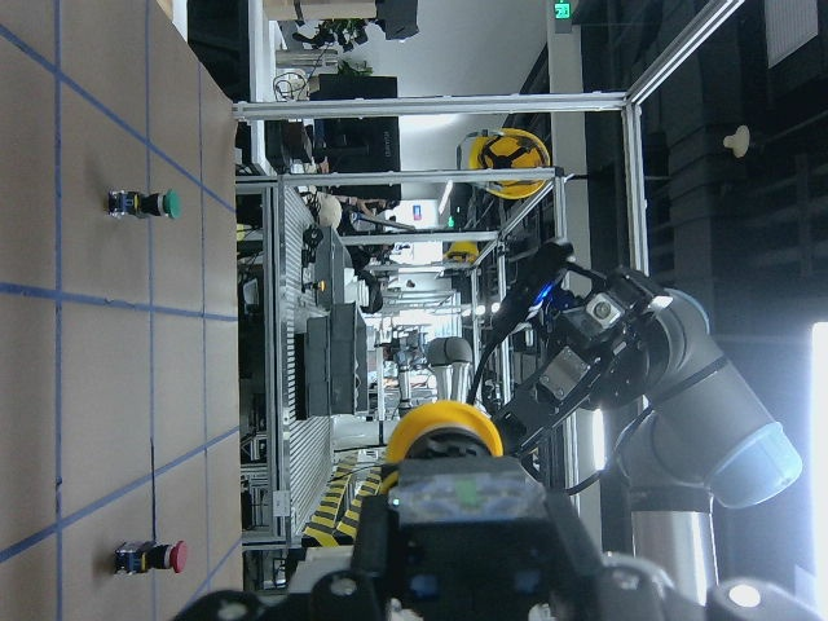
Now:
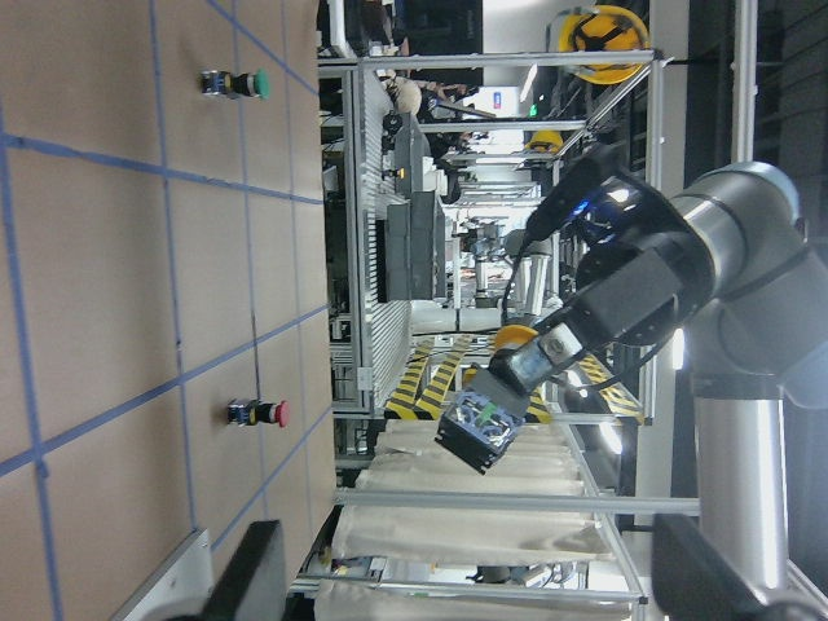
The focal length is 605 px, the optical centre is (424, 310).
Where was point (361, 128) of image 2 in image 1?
[281, 242]
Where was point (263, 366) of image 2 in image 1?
[161, 502]
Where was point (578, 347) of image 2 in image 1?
moved
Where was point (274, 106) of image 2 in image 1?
[188, 224]
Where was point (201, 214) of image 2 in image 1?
[97, 338]
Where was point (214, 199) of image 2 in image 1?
[114, 322]
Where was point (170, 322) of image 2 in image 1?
[51, 461]
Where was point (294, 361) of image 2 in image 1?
[199, 491]
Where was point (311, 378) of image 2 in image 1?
[218, 508]
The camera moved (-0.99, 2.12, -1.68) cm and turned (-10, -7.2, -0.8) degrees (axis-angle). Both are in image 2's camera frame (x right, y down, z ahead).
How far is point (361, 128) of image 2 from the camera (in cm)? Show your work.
Same point in image 1: (281, 242)
Lens distortion: small
Corrected for the turn = (281, 242) rotated by (10, 7.2, 0.8) degrees = (358, 133)
Shift in y = 133 − 128 = 5 px, too small to triangulate
Depth ≈ 188.6 cm
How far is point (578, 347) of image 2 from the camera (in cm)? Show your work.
Same point in image 1: it moved, so can't triangulate
Depth ≈ 37.3 cm
